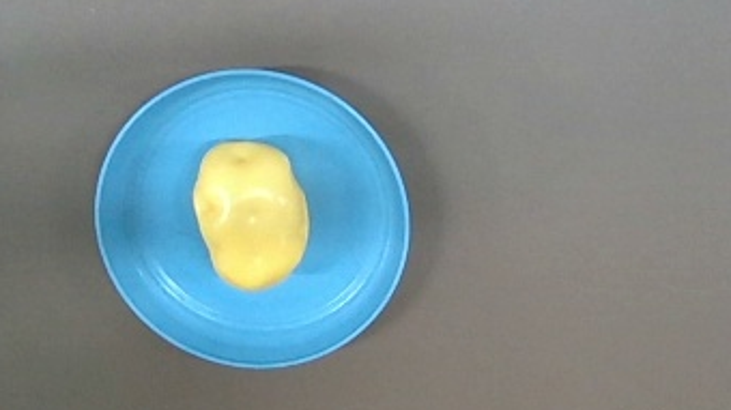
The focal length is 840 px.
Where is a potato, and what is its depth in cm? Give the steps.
Pixel: (254, 215)
Edge pixels: (229, 142), (276, 285)
Apparent size = √((276 - 229)² + (285 - 142)²) = 151 px
Real size ≈ 9.1 cm
Depth = focal length × real size / apparent size = 840 × 9.1 / 151 = 50.6 cm
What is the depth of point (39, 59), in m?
0.522
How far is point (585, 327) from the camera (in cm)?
55.8
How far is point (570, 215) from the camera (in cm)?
54.1
